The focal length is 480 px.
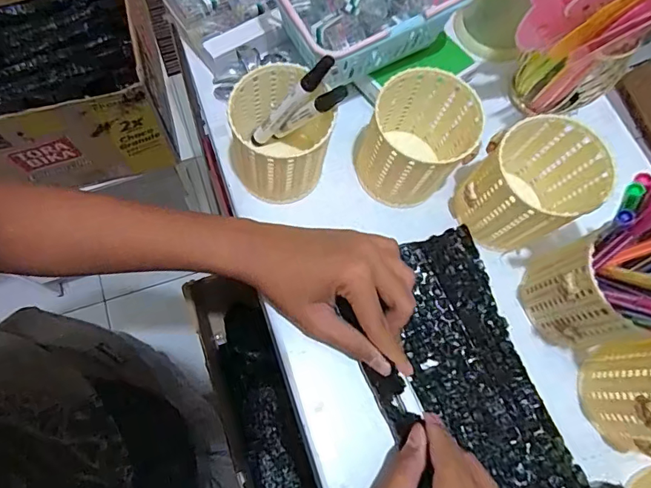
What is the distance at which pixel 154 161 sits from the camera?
0.805m

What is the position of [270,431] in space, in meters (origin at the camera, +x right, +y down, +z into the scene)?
(-0.090, 0.295, 0.773)

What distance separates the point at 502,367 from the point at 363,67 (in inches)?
11.42

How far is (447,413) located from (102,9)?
2.851 feet

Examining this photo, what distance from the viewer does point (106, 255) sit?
1.279 ft

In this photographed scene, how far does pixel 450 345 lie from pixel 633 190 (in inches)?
7.19

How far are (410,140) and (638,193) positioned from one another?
0.682ft

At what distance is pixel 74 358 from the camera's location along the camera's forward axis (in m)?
0.491

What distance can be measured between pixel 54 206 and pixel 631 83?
6.288 ft

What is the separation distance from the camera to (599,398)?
0.404 meters

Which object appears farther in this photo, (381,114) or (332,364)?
(332,364)

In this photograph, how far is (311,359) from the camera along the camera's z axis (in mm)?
748

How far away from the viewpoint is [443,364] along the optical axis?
420mm

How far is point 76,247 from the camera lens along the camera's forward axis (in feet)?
1.257

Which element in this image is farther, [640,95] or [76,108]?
[640,95]

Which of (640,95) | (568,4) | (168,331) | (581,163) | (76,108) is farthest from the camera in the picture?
(640,95)

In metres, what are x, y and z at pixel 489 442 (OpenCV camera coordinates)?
(0.127, 0.156, 0.408)

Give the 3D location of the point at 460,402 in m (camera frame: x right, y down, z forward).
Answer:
(0.108, 0.128, 0.415)

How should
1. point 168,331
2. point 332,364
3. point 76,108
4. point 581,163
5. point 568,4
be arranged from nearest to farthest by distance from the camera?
point 568,4 → point 581,163 → point 76,108 → point 332,364 → point 168,331

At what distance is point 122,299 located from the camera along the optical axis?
1444 millimetres

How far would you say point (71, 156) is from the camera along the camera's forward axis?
2.323 ft

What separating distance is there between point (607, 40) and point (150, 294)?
4.426ft

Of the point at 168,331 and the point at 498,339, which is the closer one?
the point at 498,339
